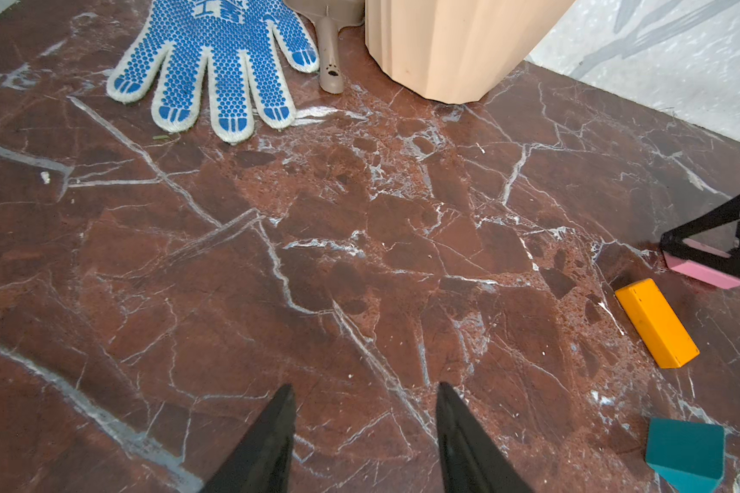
Sweeping sideways from the photo's centre, which direction gets you to the edge without ever passing the blue dotted glove, left or right?
=> right
Suppose this photo were printed on window glass so it reads correctly from indoors. Seen from indoors, is the teal block located at (687, 447) to the left or right of the blue dotted glove?
=> right
If this photo were flipped upside down, would the blue dotted glove appear above the orange block located at (669, 344)?
=> no
Ranking the objects by how close they appear to the image's bottom edge, closest first, does the blue dotted glove rank above the orange block located at (669, 344)?
=> no
